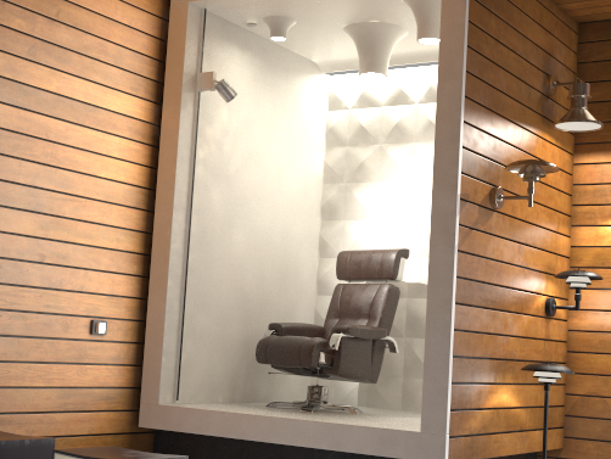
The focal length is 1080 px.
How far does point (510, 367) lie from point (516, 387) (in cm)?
15

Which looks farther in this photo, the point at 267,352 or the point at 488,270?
the point at 267,352

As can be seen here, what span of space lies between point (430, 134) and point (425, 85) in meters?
0.35

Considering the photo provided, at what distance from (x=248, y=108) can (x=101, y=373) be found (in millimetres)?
2042

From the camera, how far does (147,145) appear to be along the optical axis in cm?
661

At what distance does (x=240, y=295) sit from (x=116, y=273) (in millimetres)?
997

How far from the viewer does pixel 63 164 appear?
5.99 meters

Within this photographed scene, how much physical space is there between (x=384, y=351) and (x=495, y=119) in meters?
1.78

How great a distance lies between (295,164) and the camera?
762 cm

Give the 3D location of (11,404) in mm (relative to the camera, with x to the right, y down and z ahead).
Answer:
(-1543, 921, 5655)

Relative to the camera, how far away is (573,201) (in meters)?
6.94

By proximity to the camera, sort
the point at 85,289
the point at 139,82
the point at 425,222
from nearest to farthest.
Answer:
the point at 85,289 < the point at 139,82 < the point at 425,222

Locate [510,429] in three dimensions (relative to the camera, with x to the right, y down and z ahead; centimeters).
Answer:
(115, 112, 605)

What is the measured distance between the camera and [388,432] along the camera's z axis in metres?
5.53

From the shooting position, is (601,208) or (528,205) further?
(601,208)

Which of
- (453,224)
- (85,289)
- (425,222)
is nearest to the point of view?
(453,224)

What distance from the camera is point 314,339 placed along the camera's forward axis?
6556mm

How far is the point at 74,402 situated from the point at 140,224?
3.75 feet

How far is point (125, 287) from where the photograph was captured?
6.40m

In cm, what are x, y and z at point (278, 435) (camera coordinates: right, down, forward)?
(-15, 112, 589)

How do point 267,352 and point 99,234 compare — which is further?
point 267,352

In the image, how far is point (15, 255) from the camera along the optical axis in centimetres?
569

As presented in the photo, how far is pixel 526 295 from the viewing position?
6.27 m
